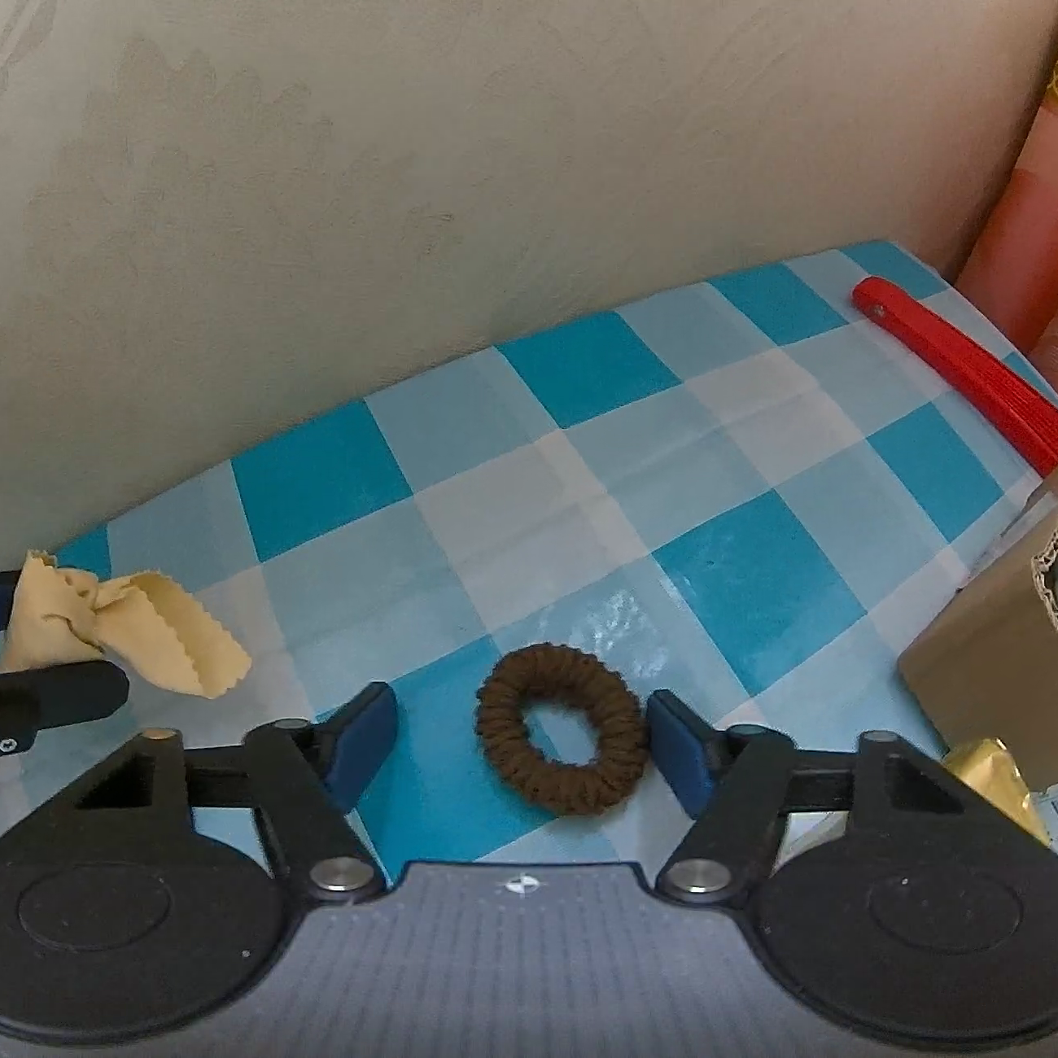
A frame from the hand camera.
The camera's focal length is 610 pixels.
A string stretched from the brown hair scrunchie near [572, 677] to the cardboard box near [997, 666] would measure 11.9 centimetres.
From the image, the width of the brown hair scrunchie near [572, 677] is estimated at 4.7 centimetres.
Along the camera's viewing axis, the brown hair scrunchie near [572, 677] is 15.5 centimetres out.
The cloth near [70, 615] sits 11.0 centimetres from the camera.
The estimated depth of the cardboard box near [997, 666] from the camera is 12.5 centimetres.
